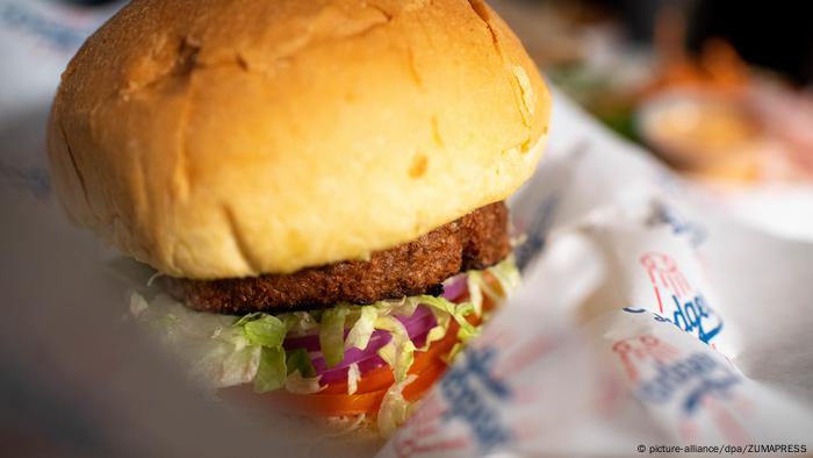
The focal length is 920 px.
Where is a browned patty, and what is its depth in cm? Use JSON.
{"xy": [364, 274], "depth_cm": 22.2}
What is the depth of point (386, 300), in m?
0.228
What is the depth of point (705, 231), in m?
0.296
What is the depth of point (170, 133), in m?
0.196
